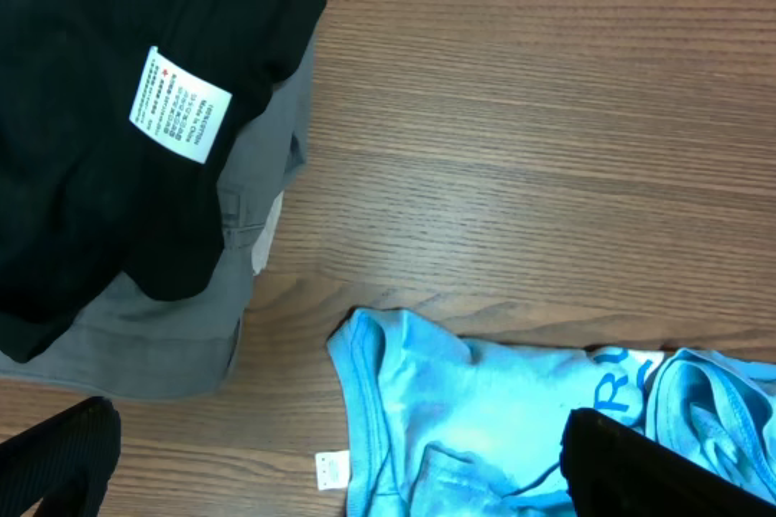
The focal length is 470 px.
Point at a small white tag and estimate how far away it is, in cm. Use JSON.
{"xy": [180, 105], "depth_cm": 15.0}
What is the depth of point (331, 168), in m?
0.313
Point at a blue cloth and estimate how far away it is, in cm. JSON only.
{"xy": [462, 402], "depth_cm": 32.0}
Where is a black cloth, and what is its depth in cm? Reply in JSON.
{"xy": [40, 201], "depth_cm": 16.8}
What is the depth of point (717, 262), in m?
0.326
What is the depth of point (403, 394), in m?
0.317
